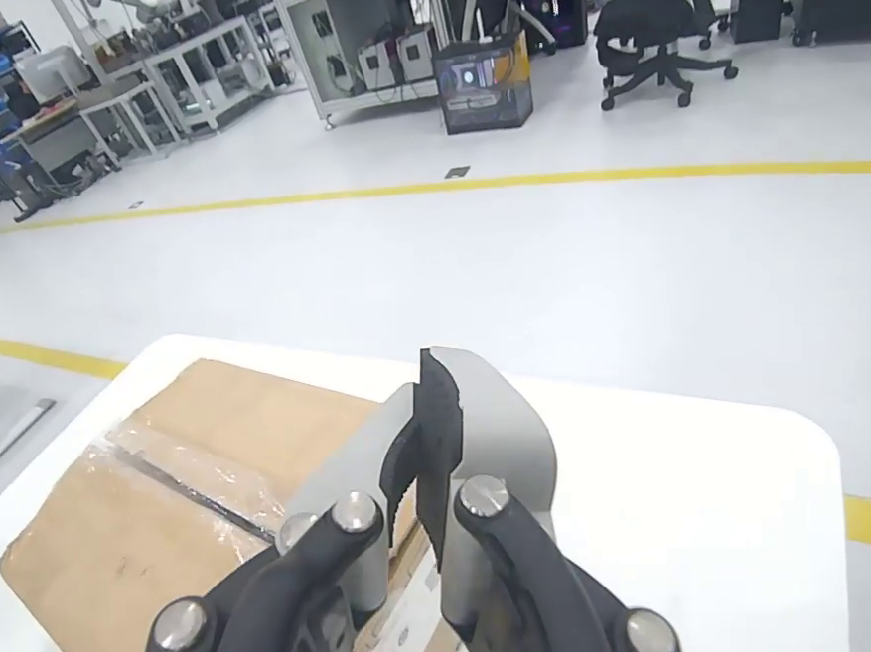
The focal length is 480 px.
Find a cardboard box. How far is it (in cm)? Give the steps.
Location: (114, 545)
Edge pixels: (63, 650), (269, 375)
Apparent size = √((269 - 63)² + (650 - 375)²) = 344 px
True size ≈ 24.3 cm
Depth = focal length · true size / apparent size = 480 · 24.3 / 344 = 33.9 cm
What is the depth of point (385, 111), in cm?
347.0
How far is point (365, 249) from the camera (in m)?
2.17
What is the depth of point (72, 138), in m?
4.29
